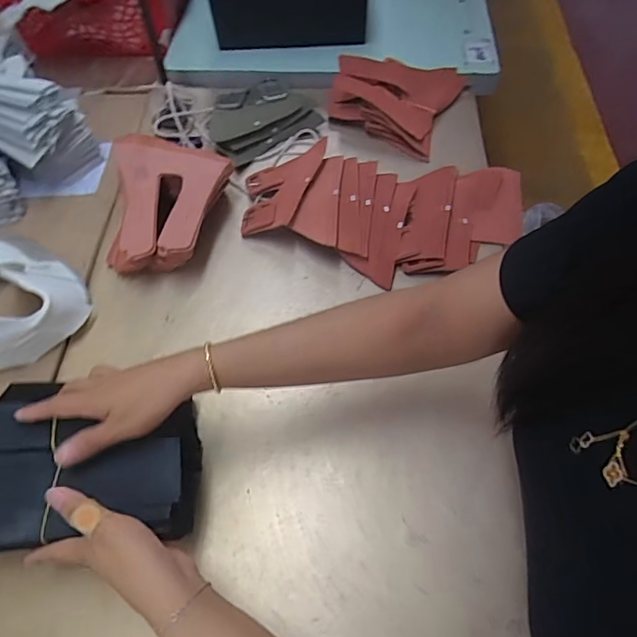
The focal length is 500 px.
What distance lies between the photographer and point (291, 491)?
491 millimetres

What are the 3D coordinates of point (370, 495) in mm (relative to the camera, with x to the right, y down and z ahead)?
(50, 172, 485)

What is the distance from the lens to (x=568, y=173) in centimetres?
168.8

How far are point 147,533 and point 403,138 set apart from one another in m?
0.60

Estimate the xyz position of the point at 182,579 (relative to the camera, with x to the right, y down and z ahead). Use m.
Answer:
(-0.097, 0.186, 0.356)

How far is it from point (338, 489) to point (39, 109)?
1.932ft

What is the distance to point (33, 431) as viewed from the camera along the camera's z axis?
1.434 feet

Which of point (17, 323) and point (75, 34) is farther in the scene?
point (75, 34)

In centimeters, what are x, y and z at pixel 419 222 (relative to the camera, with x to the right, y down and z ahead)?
(12.8, -12.2, 63.4)

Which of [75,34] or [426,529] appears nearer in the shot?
[426,529]

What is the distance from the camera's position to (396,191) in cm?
65.9

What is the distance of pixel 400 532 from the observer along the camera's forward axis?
468 mm

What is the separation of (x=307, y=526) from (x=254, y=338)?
0.626ft

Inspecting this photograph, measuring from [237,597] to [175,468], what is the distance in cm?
13.1

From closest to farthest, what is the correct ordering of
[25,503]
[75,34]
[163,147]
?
1. [25,503]
2. [163,147]
3. [75,34]

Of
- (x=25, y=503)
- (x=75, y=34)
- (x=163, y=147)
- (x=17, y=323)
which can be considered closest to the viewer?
(x=25, y=503)

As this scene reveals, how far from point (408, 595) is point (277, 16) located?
81.3 cm

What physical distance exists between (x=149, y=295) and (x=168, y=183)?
0.15 m

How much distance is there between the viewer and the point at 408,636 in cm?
42.6

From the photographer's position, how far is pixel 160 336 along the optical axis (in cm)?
58.6

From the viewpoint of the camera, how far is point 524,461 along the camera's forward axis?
370mm

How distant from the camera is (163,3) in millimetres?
809

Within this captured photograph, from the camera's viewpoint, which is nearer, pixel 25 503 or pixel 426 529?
pixel 25 503
